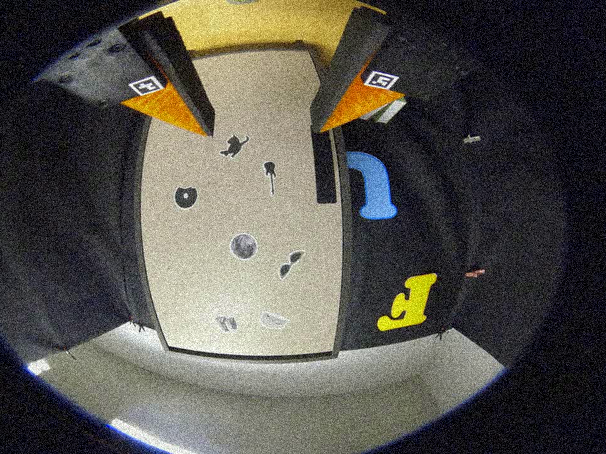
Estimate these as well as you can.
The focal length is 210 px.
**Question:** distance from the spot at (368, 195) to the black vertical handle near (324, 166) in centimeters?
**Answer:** My estimate is 53.7 cm.

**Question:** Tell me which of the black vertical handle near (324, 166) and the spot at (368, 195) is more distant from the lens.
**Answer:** It's the spot at (368, 195).

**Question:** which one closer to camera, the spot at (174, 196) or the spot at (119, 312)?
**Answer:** The spot at (174, 196) is closest.

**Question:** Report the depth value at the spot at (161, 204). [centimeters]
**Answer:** Maybe 27.4 cm.

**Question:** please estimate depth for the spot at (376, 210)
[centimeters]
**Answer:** Depth: 79.2 cm.

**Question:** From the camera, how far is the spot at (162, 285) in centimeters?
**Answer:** The depth is 28.2 cm.

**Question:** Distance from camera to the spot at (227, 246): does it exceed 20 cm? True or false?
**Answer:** True

